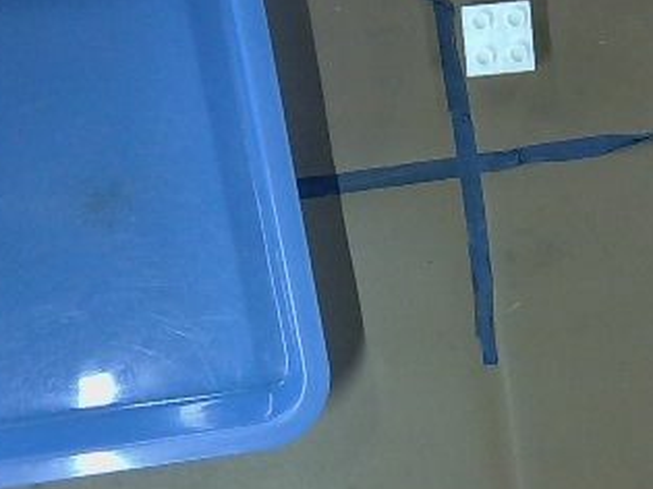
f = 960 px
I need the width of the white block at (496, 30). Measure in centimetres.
3.0cm
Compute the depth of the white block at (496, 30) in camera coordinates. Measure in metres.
0.440m
